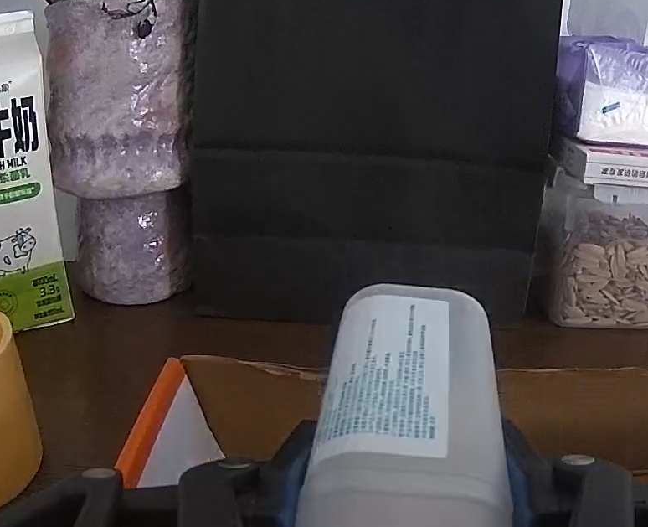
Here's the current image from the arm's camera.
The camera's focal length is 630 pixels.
<question>Depth reading at the point at (x=564, y=224)?</question>
<answer>425 mm</answer>
<question>How far off is the point at (x=506, y=210) from the point at (x=564, y=224)?</question>
<answer>45 mm</answer>
<question>So how far away from us is the point at (x=514, y=395) in this picture?</question>
<answer>274 mm</answer>
